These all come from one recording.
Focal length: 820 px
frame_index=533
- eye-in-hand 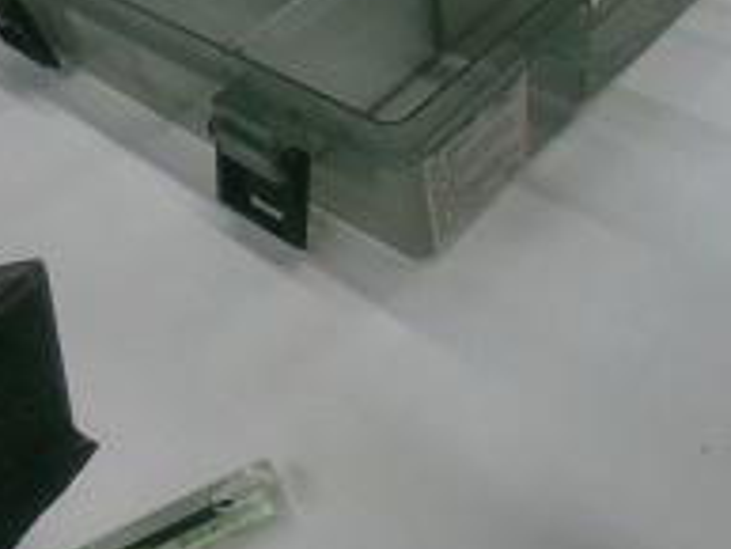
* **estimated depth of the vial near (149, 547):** 15 cm
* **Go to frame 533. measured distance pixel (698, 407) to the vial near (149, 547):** 10 cm
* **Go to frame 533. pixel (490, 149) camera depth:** 18 cm
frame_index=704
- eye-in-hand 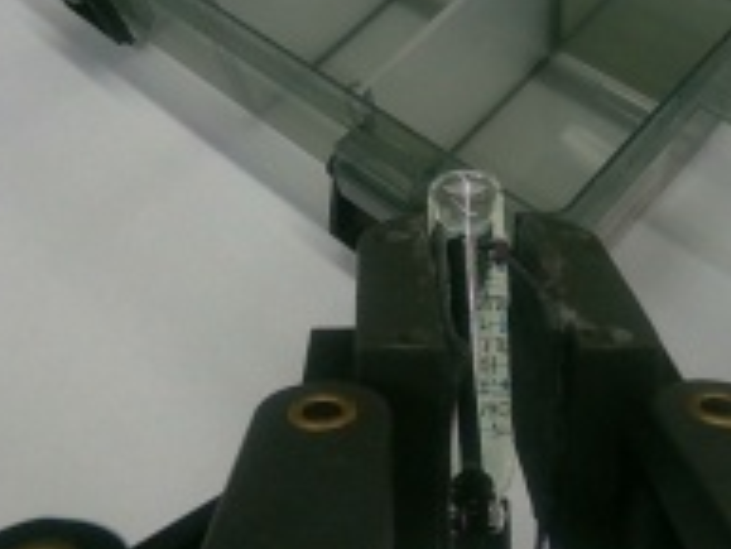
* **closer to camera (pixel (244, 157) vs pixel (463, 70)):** pixel (463, 70)
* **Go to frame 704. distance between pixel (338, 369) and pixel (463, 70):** 11 cm
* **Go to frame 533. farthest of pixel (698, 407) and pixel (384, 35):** pixel (384, 35)
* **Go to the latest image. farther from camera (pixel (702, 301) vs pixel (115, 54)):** pixel (115, 54)
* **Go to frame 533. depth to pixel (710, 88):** 21 cm
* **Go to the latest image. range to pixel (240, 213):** 21 cm
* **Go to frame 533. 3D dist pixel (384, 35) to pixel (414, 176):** 6 cm
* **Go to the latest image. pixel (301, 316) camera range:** 19 cm
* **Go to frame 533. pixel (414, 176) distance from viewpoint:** 17 cm
